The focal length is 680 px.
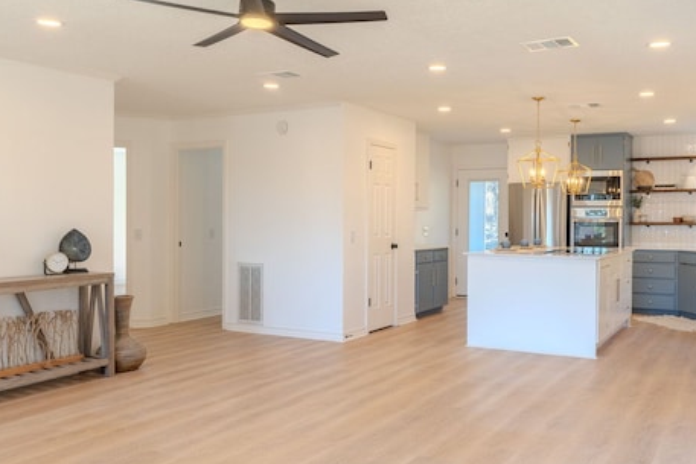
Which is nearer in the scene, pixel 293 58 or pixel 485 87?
pixel 293 58

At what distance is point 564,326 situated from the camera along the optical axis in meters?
6.04

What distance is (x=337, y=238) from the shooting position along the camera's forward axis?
6.95 metres

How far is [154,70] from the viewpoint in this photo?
18.2ft

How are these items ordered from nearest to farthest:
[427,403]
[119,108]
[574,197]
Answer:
[427,403] → [119,108] → [574,197]

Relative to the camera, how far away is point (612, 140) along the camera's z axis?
8830 mm

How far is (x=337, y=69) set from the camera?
540 cm

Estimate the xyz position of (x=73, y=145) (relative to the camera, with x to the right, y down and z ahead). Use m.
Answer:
(-2.18, -0.70, 5.58)

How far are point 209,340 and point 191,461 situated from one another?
363cm

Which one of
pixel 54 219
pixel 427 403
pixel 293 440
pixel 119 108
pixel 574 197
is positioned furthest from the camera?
pixel 574 197

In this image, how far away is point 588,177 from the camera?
8.29 metres

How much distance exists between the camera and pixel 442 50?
473cm

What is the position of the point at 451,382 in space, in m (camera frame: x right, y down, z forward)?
(0.79, 1.15, 5.13)

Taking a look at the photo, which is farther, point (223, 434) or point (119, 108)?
point (119, 108)

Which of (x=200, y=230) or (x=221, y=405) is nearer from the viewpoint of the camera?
(x=221, y=405)

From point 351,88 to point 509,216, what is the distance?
420 centimetres

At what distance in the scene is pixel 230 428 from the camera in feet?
13.5

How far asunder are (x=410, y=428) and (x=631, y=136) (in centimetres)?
667

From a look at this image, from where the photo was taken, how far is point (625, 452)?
3546 millimetres

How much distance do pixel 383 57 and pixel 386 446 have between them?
109 inches

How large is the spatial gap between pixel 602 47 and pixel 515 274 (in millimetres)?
2426

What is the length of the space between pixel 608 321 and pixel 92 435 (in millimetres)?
4728

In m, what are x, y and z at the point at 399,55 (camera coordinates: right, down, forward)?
(0.38, -1.29, 4.90)
